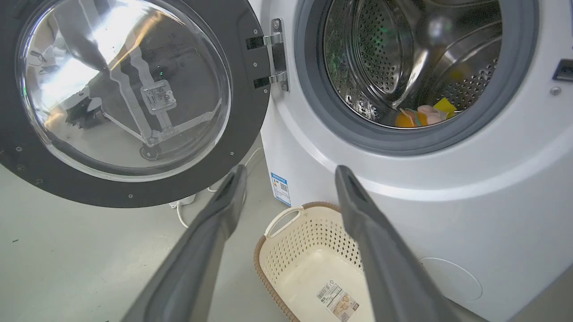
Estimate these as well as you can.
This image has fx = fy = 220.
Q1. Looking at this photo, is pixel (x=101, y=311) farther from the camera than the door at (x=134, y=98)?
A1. Yes

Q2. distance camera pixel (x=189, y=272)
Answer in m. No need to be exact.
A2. Around 0.06 m

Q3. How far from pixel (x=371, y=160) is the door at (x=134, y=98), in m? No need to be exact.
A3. Around 0.42 m

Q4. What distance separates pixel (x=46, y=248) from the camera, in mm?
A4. Around 730 mm

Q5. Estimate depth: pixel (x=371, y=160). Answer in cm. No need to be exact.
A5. Around 43 cm

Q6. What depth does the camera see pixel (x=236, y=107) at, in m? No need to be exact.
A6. Around 0.44 m

